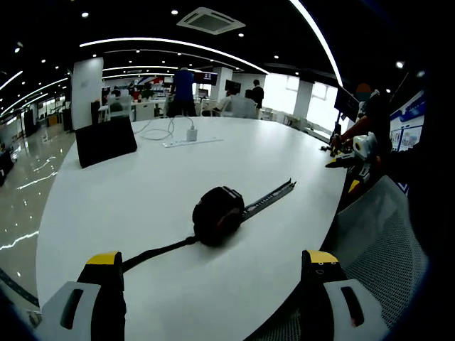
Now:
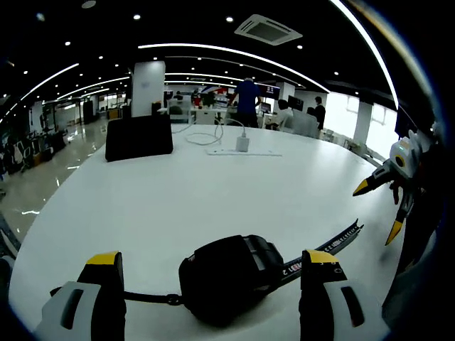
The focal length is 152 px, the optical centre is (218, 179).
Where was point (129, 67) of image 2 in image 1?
[68, 68]
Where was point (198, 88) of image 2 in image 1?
[134, 80]
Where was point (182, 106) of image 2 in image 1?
[121, 102]
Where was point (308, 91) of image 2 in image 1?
[246, 74]
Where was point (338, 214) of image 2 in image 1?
[275, 177]
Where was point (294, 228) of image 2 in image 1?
[244, 188]
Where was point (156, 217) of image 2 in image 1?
[151, 199]
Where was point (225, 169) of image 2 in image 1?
[183, 157]
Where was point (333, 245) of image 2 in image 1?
[273, 195]
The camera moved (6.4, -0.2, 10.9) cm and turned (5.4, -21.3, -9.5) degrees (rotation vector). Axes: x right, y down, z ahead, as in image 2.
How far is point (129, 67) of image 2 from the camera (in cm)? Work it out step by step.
In image 1: (68, 68)
Lens distortion: too large to triangulate
Estimated depth ≈ 352.6 cm
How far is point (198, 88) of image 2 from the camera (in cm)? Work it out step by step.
In image 1: (134, 80)
Lens distortion: too large to triangulate
Estimated depth ≈ 542.8 cm
